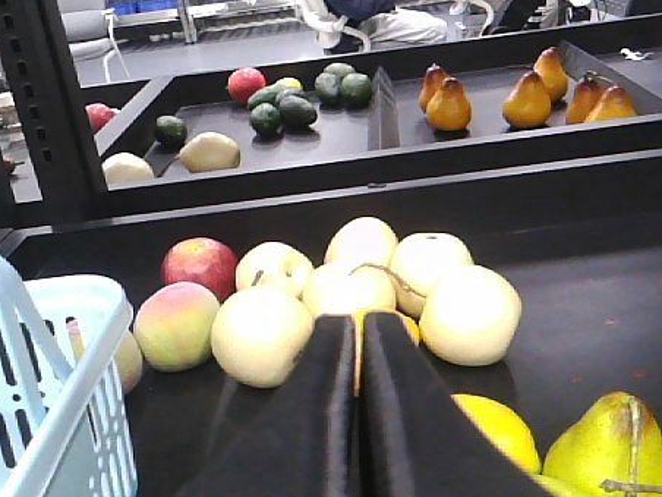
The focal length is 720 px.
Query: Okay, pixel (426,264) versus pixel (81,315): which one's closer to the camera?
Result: pixel (81,315)
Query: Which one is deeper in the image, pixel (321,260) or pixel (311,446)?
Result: pixel (321,260)
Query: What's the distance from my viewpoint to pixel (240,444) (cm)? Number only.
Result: 8.1
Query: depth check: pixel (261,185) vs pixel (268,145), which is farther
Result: pixel (268,145)
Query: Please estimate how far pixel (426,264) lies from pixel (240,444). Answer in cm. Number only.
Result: 57.7
